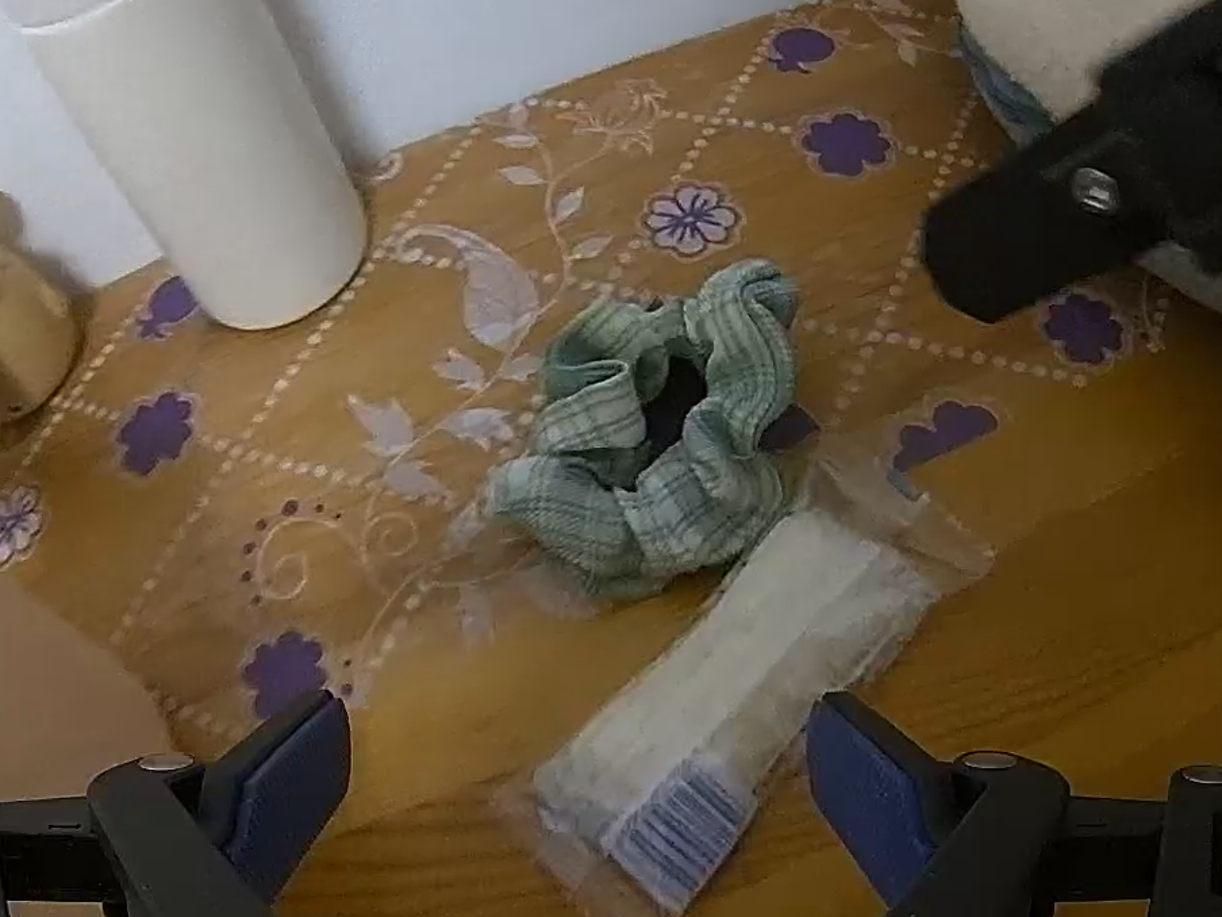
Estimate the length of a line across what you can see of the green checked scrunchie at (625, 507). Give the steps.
Physical span ≈ 7.1 cm
Opposite edges: (629, 596), (649, 307)
Span in pixels = √((649 − 629)² + (596 − 307)²) = 290 px
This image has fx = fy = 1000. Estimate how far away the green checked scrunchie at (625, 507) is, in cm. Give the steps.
Distance = focal length × physical span / span in pixels = 1000 × 7.1 / 290 = 24.5 cm
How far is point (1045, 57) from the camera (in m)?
0.229
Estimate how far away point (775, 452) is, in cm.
25.6
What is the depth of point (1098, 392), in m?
0.246
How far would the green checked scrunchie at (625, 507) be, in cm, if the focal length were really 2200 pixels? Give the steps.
Distance = focal length × physical span / span in pixels = 2200 × 7.1 / 290 = 53.9 cm
